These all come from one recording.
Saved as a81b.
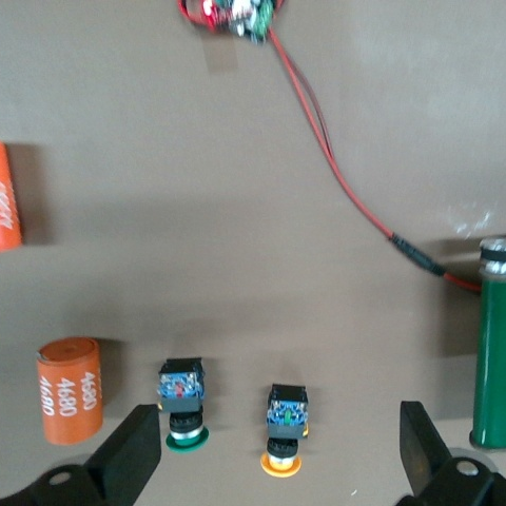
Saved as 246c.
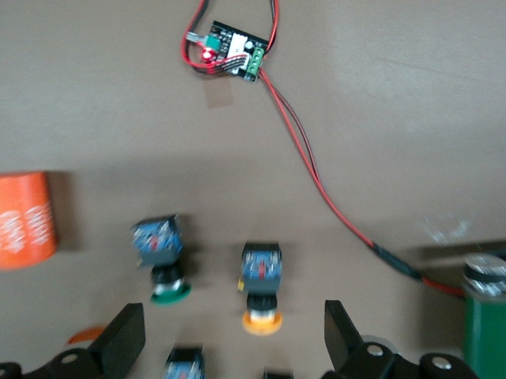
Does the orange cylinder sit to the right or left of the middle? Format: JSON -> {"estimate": "left"}
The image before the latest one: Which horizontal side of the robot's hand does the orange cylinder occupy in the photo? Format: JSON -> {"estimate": "left"}
